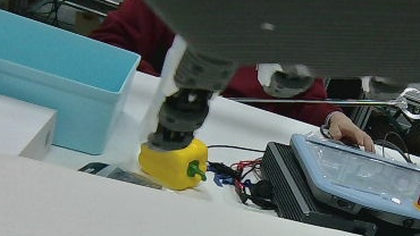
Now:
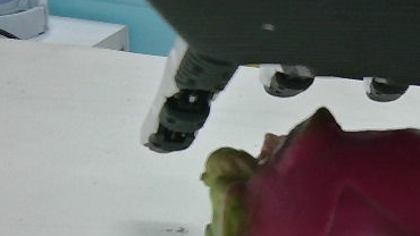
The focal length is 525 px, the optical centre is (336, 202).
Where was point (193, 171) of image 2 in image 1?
out of view
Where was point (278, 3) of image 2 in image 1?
on the gripper
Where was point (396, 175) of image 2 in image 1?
out of view
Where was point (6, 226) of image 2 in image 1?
out of view
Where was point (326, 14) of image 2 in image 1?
on the gripper
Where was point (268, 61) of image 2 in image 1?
on the gripper
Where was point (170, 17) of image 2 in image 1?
on the gripper
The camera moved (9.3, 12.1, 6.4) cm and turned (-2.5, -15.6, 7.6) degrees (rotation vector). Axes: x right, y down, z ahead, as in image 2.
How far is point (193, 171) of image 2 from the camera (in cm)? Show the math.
In image 1: out of view, so can't triangulate
Depth ≈ 33.5 cm
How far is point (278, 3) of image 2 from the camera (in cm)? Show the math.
In image 1: it moves with the camera, so can't triangulate
Depth ≈ 8.5 cm
